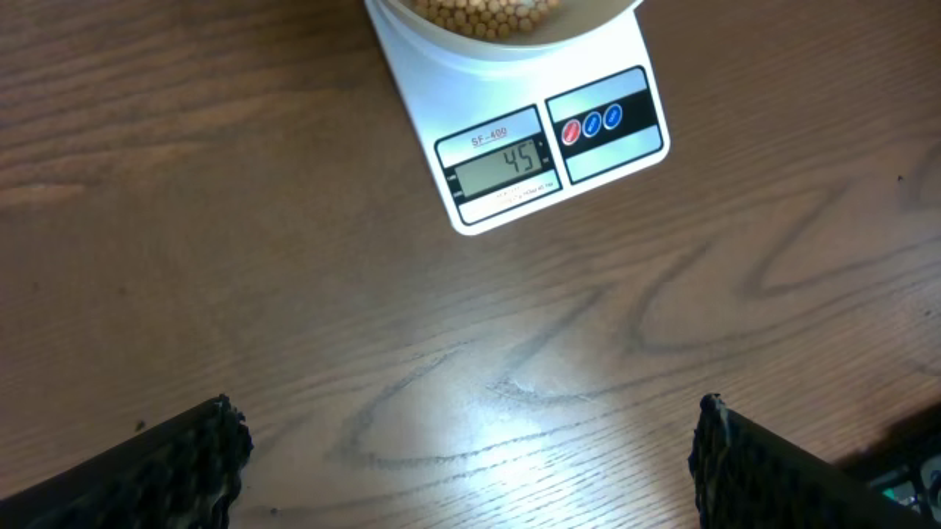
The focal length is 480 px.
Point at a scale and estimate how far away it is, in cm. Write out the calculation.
Pixel: (540, 125)
Edges: (412, 121), (640, 33)
Size in pixels = sqrt((640 - 412)^2 + (121 - 33)^2) = 244 px
Real size: about 15.0 cm
Distance = focal length * real size / size in pixels = 480 * 15.0 / 244 = 29.5 cm
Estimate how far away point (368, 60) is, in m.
0.295
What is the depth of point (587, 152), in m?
0.299
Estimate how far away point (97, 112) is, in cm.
27.9
